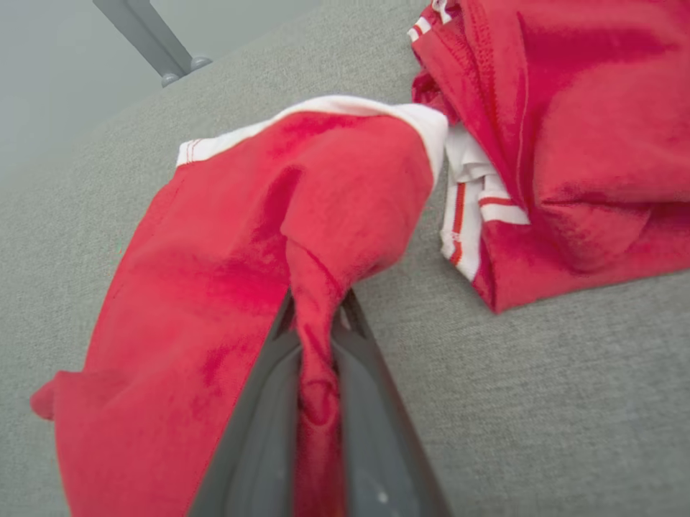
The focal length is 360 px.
I want the one farther from the camera, the point at (645, 452) or the point at (51, 258). Answer: the point at (51, 258)
depth from camera for the point at (606, 81) Answer: 0.136 meters
Which has more distance from the camera: the point at (115, 157) or the point at (59, 92)? Answer: the point at (59, 92)
If I'm looking through this camera, how far away is the point at (558, 26)? Answer: 0.145 meters
Camera-to-point at (479, 105) range? Answer: 0.152 meters
Taking depth into account, what's the distance between the point at (645, 452) and the point at (59, 92)? Answer: 0.877 meters
